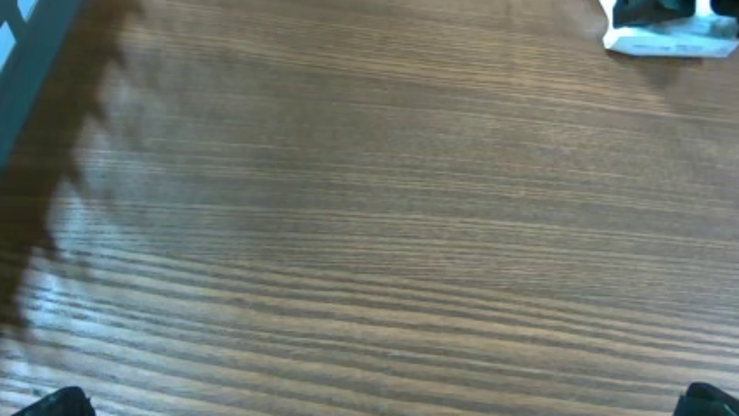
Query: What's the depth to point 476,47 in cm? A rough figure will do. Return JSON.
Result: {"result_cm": 33}
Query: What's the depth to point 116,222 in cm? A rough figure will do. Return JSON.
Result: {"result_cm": 26}
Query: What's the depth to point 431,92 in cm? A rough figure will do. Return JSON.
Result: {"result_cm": 31}
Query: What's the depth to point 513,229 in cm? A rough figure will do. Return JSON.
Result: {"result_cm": 27}
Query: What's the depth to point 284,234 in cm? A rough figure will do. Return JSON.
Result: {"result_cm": 26}
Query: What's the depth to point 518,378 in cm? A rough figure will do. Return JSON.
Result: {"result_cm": 24}
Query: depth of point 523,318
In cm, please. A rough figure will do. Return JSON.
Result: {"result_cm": 25}
